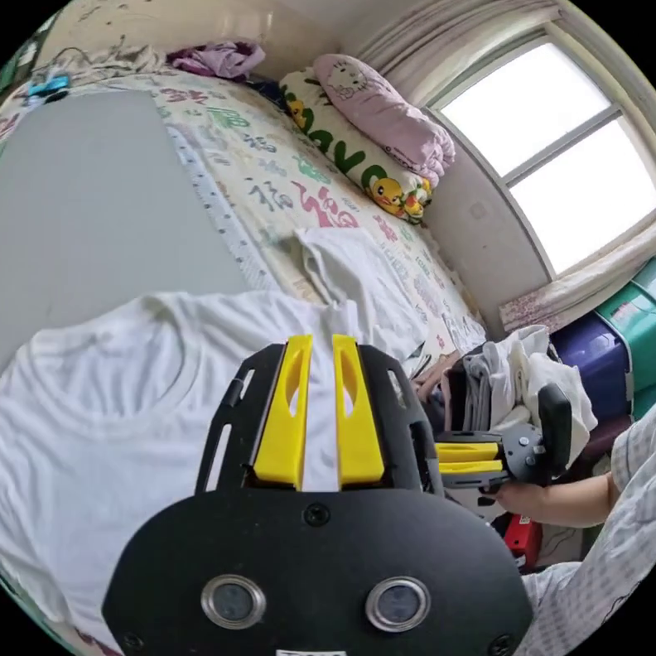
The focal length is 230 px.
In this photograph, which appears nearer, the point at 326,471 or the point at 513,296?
the point at 326,471

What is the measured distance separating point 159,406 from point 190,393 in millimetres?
38

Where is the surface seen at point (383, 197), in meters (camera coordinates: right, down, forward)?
(0.241, -0.569, 0.908)

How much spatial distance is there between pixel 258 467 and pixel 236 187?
0.53m

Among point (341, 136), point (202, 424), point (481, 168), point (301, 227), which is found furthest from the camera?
point (481, 168)

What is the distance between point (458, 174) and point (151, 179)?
1.60 meters

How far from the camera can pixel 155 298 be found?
241 millimetres

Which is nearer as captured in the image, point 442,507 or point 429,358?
point 442,507

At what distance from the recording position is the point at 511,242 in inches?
44.80

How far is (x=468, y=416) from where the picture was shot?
34.3cm

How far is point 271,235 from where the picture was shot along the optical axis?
0.42 metres

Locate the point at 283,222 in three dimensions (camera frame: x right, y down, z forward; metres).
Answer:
(-0.095, -0.228, 0.466)

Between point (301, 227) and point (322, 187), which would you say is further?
point (322, 187)

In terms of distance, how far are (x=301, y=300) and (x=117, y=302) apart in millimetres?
282

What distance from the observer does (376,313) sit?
1.586 ft

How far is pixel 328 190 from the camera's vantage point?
0.70 meters

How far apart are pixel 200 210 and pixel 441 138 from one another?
3.297ft

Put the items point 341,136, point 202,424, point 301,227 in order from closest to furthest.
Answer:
point 202,424, point 301,227, point 341,136

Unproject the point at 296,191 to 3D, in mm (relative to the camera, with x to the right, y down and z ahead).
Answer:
(-84, -372, 569)

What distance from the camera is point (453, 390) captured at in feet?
1.24

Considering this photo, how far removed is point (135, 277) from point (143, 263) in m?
0.03

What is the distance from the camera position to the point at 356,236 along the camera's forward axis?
56.7cm

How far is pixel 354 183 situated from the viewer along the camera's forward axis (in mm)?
926
